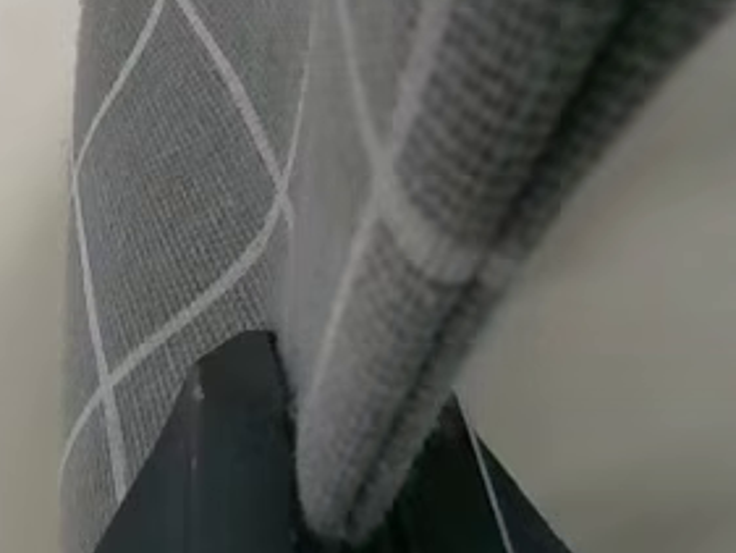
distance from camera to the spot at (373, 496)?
around 6.4 centimetres
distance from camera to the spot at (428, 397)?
around 6.2 centimetres
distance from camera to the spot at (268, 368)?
around 7.8 centimetres
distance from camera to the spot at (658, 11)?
around 5.7 centimetres
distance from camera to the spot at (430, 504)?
around 6.5 centimetres
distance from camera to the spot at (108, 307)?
around 12.4 centimetres
